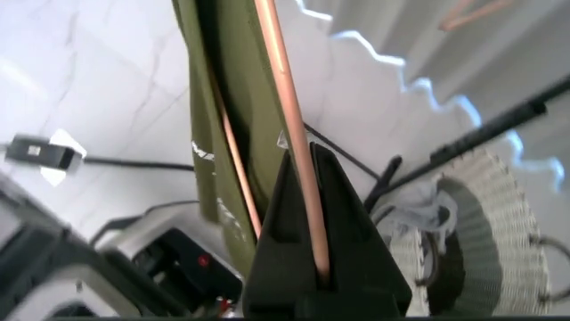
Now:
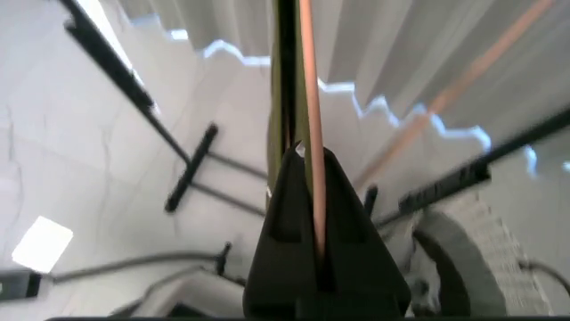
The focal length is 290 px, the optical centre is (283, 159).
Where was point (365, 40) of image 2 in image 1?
[433, 12]
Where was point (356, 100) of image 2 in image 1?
[402, 75]
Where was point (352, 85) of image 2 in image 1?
[401, 61]
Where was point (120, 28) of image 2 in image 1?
out of view
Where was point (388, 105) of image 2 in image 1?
[432, 88]
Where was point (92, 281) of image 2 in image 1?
[118, 170]
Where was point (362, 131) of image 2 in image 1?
[401, 106]
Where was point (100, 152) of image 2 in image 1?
[150, 58]
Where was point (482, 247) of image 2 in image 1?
[495, 223]
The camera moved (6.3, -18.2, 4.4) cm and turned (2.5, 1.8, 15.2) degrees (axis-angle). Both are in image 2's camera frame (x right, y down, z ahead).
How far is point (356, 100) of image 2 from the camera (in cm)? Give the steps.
In image 1: (402, 75)
Lens distortion: small
Without the rotation = (402, 75) rotated by (-2.5, -1.8, -15.2) degrees = (366, 63)
Shift in y = 63 - 100 = -37 px
Pixels from centre = 63 - 159 = -96 px
Depth = (focal length * move down - pixels from centre * move ahead) / shift = (290 * (-18.2) - (-96) * 4.4) / (-37) = (-5278 - (-422.4)) / (-37) = -4855.6 / (-37) = 131.2 cm
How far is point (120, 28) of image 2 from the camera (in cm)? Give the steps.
In image 1: out of view, so can't triangulate
Depth ≈ 143.4 cm
